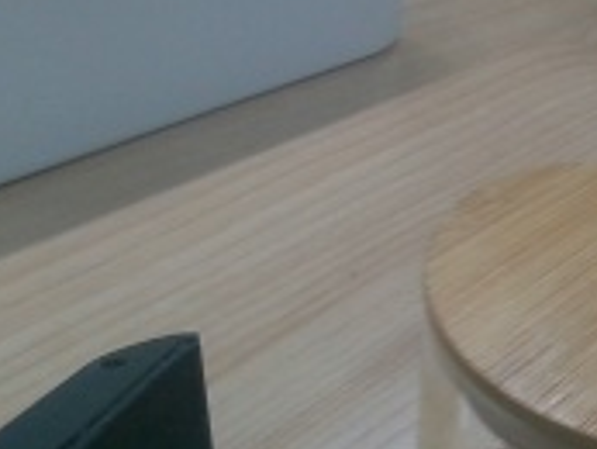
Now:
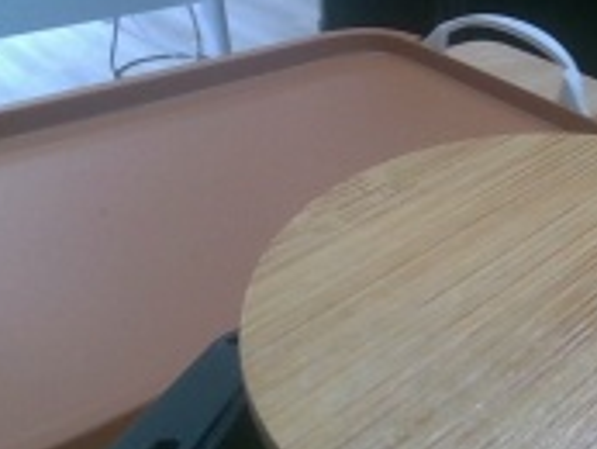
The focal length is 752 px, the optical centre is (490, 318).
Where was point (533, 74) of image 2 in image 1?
out of view
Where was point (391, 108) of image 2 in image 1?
out of view
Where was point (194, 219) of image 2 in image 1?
out of view
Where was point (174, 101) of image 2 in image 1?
out of view
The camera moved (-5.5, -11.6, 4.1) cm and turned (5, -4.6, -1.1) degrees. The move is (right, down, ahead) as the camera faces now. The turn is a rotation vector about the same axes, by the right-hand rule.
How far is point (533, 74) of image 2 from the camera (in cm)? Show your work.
In image 1: out of view, so can't triangulate
Estimated depth ≈ 61.0 cm
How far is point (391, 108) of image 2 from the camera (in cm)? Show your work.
In image 1: out of view, so can't triangulate
Estimated depth ≈ 31.4 cm
